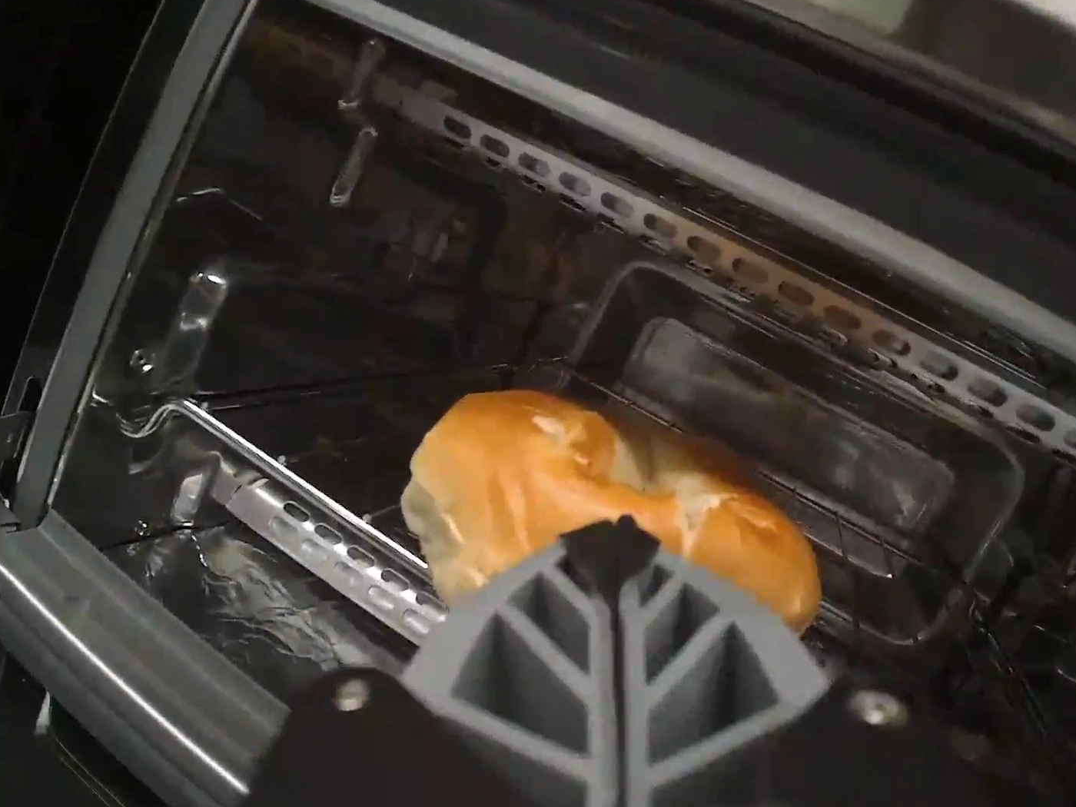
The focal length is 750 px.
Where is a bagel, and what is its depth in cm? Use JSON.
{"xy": [552, 489], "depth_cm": 13.4}
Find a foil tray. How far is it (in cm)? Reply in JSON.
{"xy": [231, 587], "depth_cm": 22.7}
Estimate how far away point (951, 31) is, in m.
0.12
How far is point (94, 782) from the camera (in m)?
0.18
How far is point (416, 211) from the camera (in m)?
0.27
